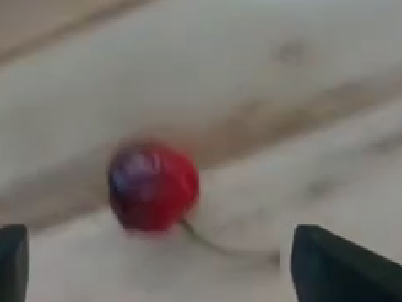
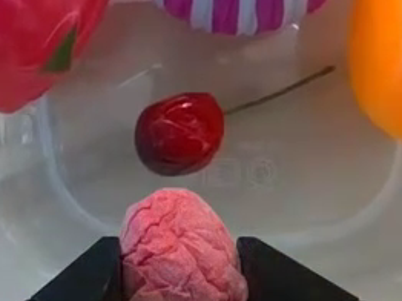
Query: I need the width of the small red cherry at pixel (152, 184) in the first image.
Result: 0.021 m.
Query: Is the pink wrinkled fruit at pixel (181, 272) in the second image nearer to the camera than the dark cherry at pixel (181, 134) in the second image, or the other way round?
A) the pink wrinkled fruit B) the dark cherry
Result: A
